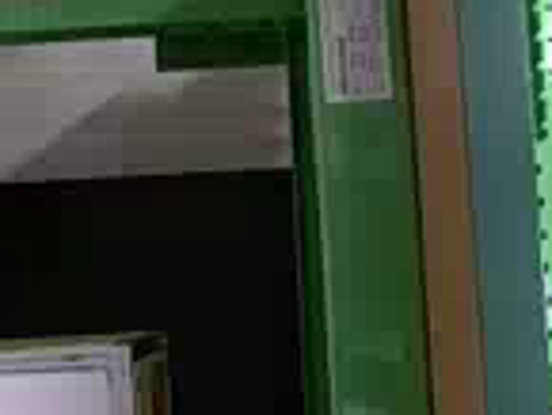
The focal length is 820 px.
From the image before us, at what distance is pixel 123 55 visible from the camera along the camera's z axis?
56.02 inches

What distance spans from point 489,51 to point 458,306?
0.135 m

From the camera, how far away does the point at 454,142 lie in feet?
1.461

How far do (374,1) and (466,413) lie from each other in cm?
25.5

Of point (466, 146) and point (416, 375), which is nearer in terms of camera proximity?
point (466, 146)

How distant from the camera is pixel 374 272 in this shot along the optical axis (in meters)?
0.496

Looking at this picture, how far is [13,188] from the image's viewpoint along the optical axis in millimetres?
1321

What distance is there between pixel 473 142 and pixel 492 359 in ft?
0.322

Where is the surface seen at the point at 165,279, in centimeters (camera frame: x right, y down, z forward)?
(-17.4, 11.6, 128.6)

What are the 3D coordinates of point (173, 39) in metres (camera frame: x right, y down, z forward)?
(-0.160, -0.256, 1.312)

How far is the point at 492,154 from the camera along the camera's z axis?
37.8 centimetres

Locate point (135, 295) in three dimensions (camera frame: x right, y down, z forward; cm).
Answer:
(-22.2, 13.9, 128.2)

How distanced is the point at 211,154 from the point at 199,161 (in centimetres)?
2.3

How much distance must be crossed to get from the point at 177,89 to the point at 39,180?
276mm

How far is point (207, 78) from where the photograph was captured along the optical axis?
1412mm

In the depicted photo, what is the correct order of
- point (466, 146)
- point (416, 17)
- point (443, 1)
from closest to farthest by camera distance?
point (466, 146)
point (443, 1)
point (416, 17)

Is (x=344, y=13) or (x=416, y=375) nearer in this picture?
(x=416, y=375)

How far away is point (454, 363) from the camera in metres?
0.446

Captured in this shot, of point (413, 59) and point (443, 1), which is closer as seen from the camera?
point (443, 1)

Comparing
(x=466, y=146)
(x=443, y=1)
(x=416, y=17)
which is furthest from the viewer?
(x=416, y=17)

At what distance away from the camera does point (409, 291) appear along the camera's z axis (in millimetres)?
494

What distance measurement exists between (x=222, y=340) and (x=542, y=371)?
93.9 cm

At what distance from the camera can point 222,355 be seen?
1261 mm
